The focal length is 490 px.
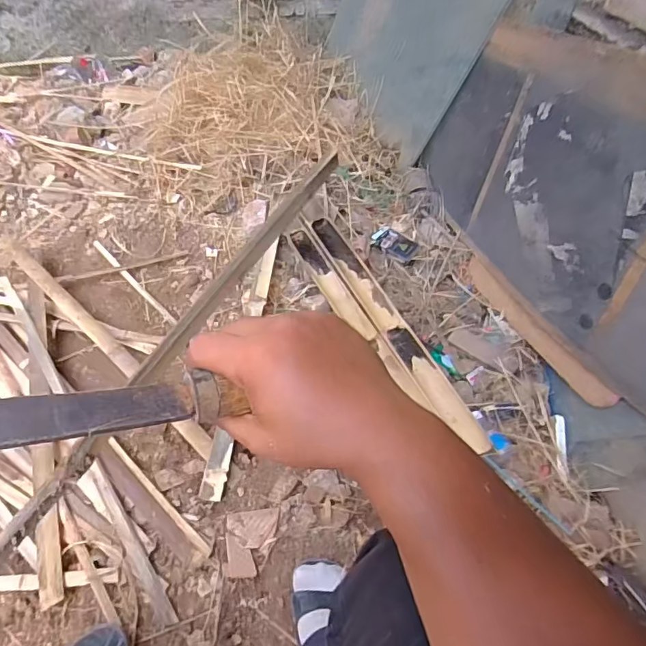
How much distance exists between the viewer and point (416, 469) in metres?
0.264

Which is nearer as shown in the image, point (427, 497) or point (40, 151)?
point (427, 497)

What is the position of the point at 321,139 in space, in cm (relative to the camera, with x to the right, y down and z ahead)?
(-0.3, -51.8, 139.6)

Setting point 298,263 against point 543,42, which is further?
point 298,263

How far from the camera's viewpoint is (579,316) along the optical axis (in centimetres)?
82.9

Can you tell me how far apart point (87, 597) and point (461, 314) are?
83.2cm

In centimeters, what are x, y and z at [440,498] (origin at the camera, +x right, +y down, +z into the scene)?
(6.2, 9.3, 26.0)

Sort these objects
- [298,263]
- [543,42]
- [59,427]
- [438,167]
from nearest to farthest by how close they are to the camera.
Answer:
[59,427] < [543,42] < [298,263] < [438,167]

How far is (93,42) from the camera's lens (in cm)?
172.9

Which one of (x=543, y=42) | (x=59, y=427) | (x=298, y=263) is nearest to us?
(x=59, y=427)

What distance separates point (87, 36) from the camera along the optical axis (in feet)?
5.622

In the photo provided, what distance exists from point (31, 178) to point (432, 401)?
1186 mm

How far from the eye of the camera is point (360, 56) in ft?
5.193

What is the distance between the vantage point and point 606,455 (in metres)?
0.837

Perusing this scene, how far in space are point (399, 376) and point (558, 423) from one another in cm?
29.7

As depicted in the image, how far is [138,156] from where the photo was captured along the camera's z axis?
1.366 m

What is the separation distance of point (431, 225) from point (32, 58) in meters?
1.541

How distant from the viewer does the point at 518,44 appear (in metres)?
1.029

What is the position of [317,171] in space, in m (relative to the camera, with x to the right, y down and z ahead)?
(-0.005, -0.143, 0.467)

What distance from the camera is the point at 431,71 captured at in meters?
1.290

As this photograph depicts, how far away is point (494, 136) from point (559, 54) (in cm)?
20.0

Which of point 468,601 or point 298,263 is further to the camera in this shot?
point 298,263

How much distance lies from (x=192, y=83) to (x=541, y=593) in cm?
147.3
